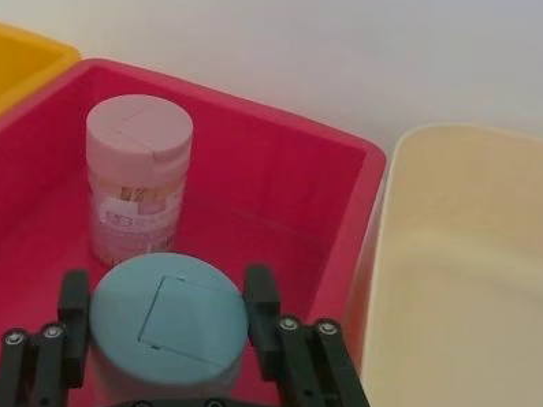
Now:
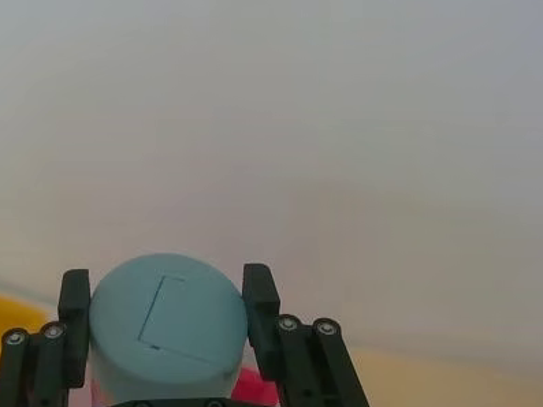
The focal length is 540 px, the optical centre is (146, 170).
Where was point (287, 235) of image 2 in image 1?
out of view
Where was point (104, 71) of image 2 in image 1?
out of view
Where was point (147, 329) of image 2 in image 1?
moved
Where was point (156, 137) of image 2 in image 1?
out of view
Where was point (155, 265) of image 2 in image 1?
moved
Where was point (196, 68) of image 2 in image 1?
out of view
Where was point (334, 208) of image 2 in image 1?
out of view
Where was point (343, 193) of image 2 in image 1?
out of view
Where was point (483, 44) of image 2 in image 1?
out of view
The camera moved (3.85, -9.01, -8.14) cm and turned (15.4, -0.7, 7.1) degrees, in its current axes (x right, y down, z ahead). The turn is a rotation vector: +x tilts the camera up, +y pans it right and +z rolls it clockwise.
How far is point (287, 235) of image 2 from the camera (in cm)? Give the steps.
Match in image 1: out of view, so can't triangulate
Depth ~ 41.5 cm
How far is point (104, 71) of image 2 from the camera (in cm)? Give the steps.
Match in image 1: out of view, so can't triangulate
Depth ~ 42.7 cm
